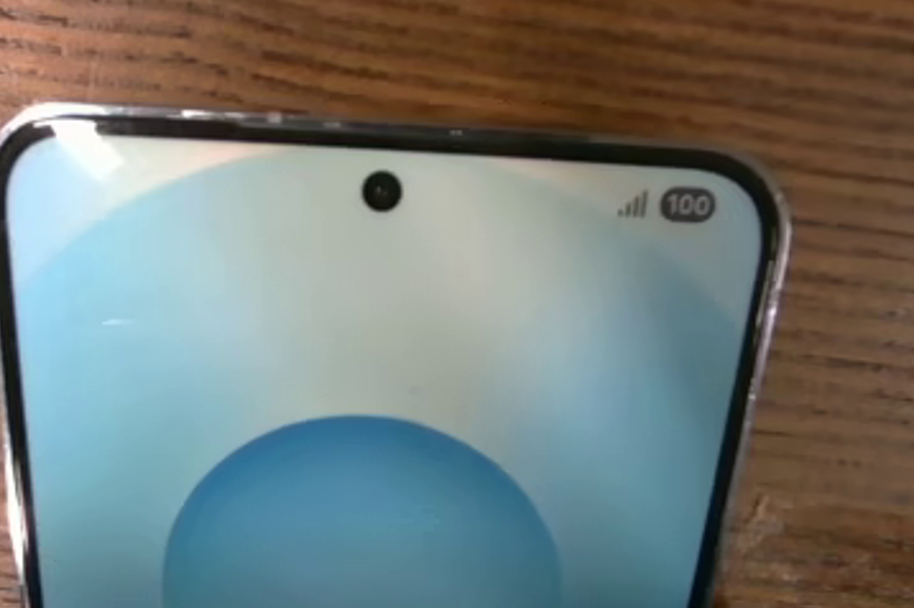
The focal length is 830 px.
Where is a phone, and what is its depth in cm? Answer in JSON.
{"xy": [384, 341], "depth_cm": 7.8}
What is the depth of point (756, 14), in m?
0.075
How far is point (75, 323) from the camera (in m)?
0.078
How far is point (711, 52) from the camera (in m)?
0.076
